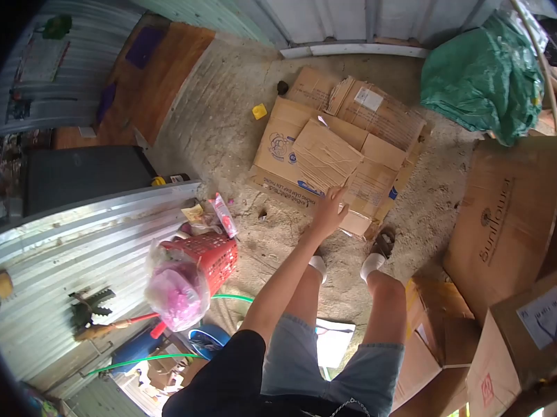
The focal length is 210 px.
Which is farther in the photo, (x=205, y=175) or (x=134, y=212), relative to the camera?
(x=205, y=175)

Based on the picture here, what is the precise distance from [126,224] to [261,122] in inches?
30.52

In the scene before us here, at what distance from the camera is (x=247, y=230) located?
1.120 metres

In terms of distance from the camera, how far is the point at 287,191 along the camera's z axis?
890mm

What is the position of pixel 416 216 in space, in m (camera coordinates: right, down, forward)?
(0.621, 0.036, 0.822)

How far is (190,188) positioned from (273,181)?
47.4 centimetres

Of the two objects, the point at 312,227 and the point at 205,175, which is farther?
the point at 205,175

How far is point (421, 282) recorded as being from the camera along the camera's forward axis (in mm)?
805

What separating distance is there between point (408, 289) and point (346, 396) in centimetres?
69.9

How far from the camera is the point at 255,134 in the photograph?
38.85 inches

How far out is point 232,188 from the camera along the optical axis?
1.094 meters

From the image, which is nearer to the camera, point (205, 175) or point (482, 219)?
point (482, 219)

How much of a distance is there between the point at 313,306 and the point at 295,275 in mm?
162

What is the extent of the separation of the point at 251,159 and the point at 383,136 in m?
0.621

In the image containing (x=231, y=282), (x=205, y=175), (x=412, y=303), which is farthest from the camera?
(x=231, y=282)

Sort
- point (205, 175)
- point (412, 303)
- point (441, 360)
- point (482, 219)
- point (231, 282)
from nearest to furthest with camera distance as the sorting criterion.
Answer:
point (441, 360), point (482, 219), point (412, 303), point (205, 175), point (231, 282)

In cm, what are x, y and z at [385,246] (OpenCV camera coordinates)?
(47.6, 17.0, 86.1)

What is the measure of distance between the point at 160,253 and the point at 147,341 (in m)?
1.478

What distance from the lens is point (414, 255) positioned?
2.816ft

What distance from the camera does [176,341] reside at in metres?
1.732

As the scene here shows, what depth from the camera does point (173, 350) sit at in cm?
152.1

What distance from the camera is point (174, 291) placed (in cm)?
65.3

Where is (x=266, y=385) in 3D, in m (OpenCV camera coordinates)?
(-0.042, 0.434, 0.392)
